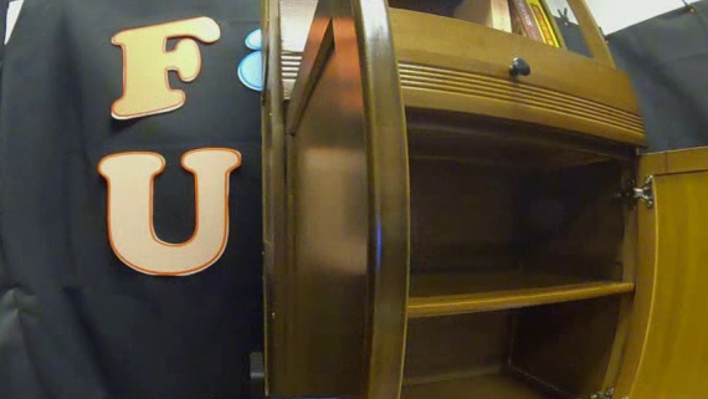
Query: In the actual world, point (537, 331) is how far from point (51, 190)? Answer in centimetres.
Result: around 117.0 cm
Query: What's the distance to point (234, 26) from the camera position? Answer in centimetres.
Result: around 91.3 cm
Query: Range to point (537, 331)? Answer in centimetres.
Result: around 77.3 cm
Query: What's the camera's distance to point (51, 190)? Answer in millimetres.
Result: around 732 mm
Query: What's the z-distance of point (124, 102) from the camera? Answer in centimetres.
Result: around 81.5 cm
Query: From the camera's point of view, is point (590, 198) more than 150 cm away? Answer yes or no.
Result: no
